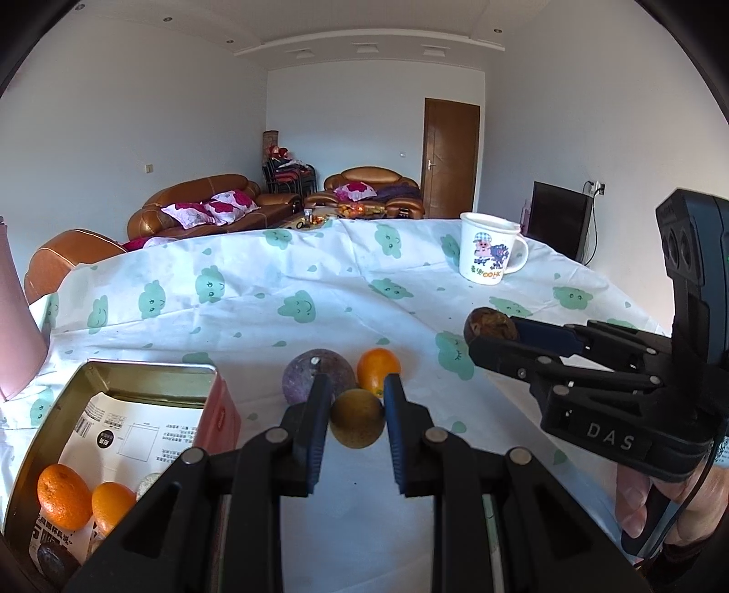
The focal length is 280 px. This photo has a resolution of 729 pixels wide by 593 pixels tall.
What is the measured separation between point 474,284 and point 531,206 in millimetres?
1944

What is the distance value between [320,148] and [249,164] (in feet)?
3.731

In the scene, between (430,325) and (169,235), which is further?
(169,235)

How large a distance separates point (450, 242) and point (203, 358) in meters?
0.432

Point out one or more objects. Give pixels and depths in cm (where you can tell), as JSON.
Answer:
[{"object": "purple fruit", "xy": [318, 376]}, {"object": "orange", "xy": [379, 370]}, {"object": "open metal tin", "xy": [136, 370], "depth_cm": 16.3}, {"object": "round olive-brown fruit", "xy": [357, 423], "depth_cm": 11.0}]

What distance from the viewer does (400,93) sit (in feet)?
10.691

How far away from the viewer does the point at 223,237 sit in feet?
1.224

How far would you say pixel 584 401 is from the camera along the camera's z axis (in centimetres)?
7.2

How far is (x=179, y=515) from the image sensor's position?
4.1 cm

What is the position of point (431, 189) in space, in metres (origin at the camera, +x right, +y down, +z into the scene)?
(1.160, -1.918, 3.942)

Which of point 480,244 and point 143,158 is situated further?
point 143,158

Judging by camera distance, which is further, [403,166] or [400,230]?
[403,166]

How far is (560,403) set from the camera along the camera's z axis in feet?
0.257

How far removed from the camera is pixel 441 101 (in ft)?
10.581

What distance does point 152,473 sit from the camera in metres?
0.127

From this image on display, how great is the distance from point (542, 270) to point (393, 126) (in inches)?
165.19

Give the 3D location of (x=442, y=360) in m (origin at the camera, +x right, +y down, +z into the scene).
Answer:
(0.078, 0.044, 0.243)

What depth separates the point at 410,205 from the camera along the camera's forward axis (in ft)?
10.545
